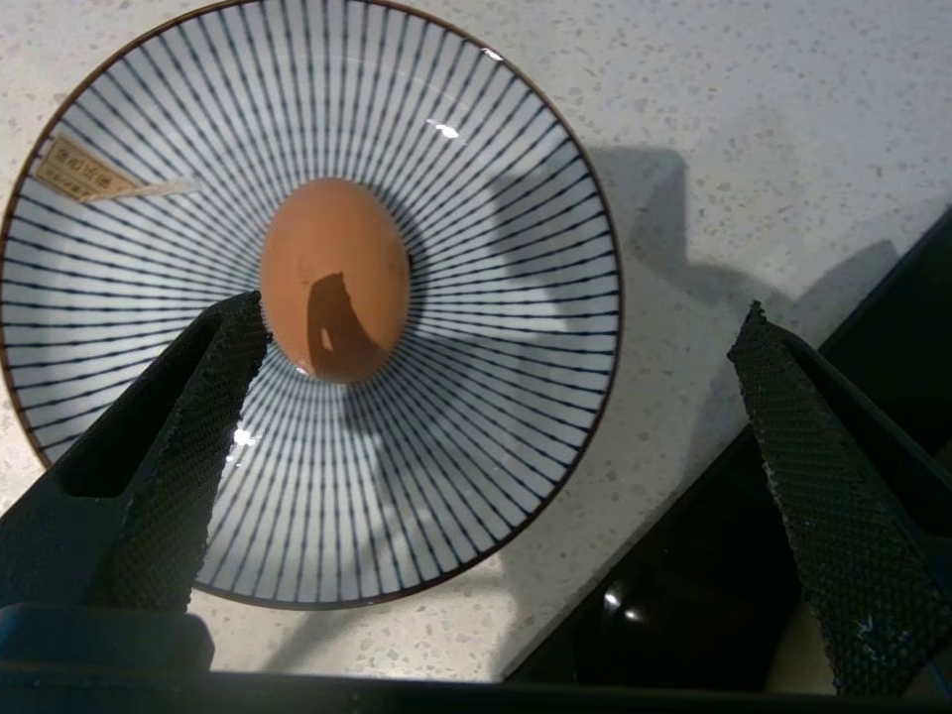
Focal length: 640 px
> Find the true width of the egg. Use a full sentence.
The width of the egg is 4.0 cm.
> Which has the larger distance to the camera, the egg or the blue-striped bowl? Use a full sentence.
As for the egg and the blue-striped bowl, the farther away is the blue-striped bowl.
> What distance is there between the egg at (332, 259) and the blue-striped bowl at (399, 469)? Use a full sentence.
The 3D distance between the egg at (332, 259) and the blue-striped bowl at (399, 469) comes to 7.8 cm.
